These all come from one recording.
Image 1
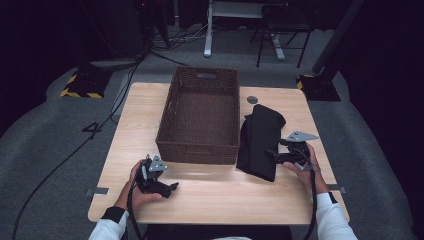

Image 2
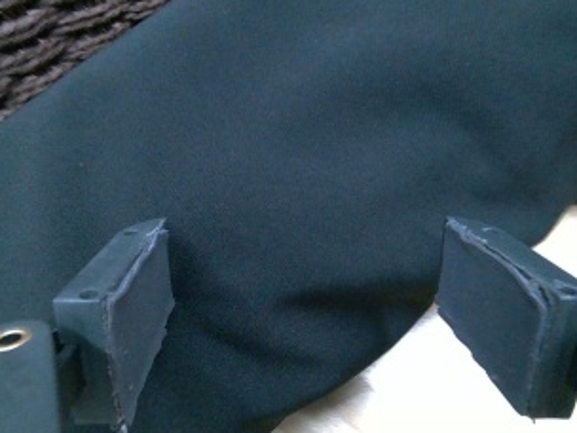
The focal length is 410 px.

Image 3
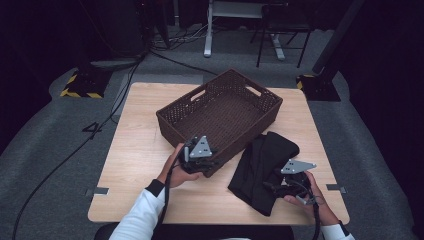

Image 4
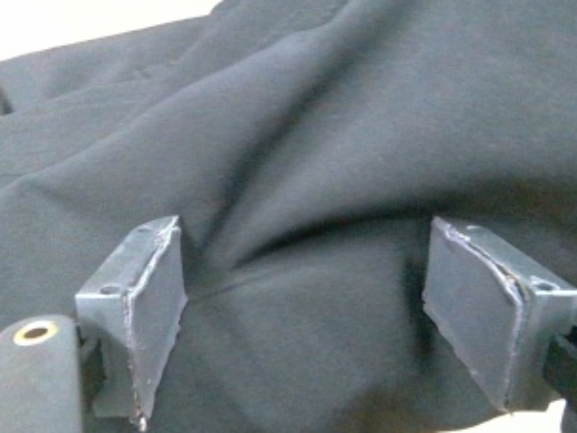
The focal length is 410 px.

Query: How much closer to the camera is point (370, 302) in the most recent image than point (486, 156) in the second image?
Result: 0.036 m.
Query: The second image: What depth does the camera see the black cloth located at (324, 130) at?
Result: ~0.115 m.
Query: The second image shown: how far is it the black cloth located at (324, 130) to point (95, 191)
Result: ~0.064 m.
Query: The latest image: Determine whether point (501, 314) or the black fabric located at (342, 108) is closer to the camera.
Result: Point (501, 314).
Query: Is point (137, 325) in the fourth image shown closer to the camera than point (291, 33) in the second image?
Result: Yes.
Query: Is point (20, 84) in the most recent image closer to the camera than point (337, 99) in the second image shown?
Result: No.
